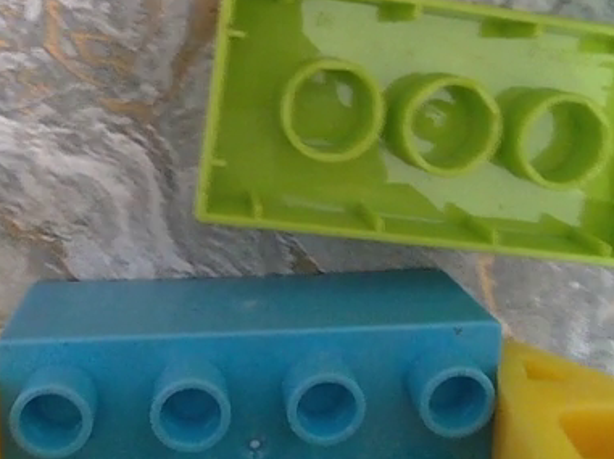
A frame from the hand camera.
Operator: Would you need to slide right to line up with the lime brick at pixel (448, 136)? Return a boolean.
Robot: True
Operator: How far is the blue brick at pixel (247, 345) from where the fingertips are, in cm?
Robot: 1.8 centimeters
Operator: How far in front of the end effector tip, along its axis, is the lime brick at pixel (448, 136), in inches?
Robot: 0.5 inches
